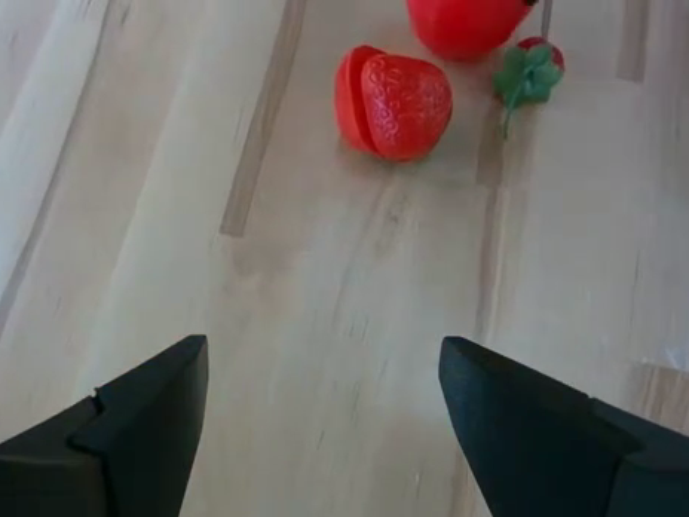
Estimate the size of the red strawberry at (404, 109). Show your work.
True span ~ 4.9 cm
Endpoints: (335, 92), (449, 120)
Span in the image = sqrt((449 - 335)**2 + (120 - 92)**2) = 117 px
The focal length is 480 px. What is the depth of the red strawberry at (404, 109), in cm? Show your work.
Depth = focal length * true span / span in the image = 480 * 4.9 / 117 = 20.1 cm
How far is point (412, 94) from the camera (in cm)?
19.1
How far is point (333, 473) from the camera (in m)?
0.191
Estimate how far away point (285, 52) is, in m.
0.248
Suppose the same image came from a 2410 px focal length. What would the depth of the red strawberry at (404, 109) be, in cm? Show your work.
Depth = focal length * true span / span in the image = 2410 * 4.9 / 117 = 100.9 cm
